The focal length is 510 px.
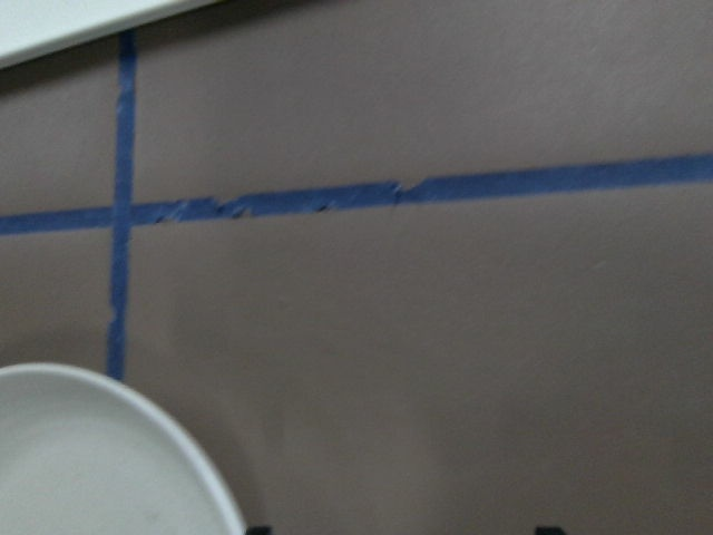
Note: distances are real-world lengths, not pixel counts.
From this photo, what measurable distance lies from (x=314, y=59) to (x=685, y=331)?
0.174 metres

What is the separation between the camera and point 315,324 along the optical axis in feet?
0.676

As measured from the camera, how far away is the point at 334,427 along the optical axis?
20.0 centimetres

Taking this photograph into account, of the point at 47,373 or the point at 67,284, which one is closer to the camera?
the point at 47,373

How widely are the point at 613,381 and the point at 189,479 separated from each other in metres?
0.165

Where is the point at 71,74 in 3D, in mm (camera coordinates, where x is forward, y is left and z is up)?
(248, 138, 92)

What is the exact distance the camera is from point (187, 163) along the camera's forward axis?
22.7cm

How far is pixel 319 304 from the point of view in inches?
8.13

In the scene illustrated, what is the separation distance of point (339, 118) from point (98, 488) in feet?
0.610

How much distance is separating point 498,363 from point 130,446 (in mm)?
154

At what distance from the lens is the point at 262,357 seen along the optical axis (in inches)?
8.29

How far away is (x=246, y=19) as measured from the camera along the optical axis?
22.6 centimetres

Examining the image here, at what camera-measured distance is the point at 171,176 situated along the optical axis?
229 mm

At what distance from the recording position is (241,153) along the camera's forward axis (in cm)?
22.1

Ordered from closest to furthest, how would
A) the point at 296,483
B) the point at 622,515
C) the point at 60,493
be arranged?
the point at 622,515, the point at 296,483, the point at 60,493

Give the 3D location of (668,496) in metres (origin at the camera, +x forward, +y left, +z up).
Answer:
(0.169, -0.103, -0.076)

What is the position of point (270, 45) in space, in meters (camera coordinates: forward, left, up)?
(0.222, 0.038, 0.095)

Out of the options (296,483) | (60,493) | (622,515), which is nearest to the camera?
(622,515)

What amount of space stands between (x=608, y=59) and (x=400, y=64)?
0.253 feet

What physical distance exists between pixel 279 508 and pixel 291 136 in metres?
0.150

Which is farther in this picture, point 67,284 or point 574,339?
point 67,284

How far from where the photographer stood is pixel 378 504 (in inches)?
7.62

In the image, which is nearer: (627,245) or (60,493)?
(627,245)
